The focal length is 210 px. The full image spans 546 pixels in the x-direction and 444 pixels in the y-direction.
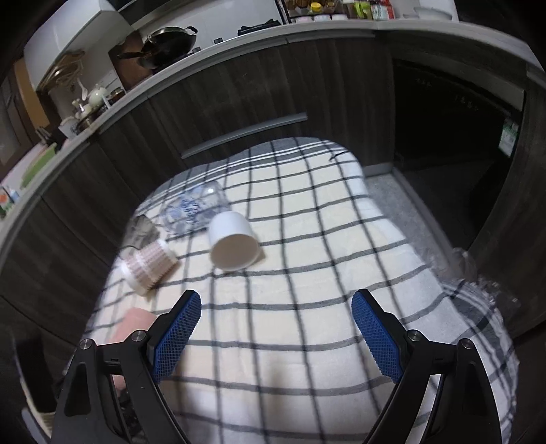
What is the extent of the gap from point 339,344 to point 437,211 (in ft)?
2.472

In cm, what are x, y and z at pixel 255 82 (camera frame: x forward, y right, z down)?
(64.3, -7.9, -58.2)

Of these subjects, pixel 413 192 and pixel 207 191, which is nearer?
pixel 207 191

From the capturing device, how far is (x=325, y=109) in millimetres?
743

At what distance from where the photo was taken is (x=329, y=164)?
39.8 centimetres

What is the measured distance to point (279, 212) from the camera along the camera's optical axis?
1.137 ft

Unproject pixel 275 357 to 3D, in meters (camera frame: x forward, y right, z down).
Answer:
(0.203, -0.001, 0.134)

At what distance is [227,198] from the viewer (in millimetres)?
414

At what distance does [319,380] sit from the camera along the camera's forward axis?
174 millimetres

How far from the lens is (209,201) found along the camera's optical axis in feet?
1.088

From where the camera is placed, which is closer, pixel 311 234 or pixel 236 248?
pixel 236 248

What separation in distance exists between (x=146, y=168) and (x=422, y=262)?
1.114 metres

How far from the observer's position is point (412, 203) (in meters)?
0.848

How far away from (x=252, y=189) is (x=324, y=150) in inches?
7.34

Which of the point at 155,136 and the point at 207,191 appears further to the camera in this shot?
the point at 155,136

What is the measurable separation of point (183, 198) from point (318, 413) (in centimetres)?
36.6

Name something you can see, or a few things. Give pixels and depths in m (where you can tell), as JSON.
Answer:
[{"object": "pink cup", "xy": [135, 324], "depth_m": 0.183}, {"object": "white cup", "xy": [232, 241], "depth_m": 0.256}, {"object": "cloth", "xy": [307, 273], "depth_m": 0.262}, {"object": "dark open niche", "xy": [450, 130]}, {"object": "patterned paper cup", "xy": [148, 270], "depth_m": 0.285}]

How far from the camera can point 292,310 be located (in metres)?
0.235
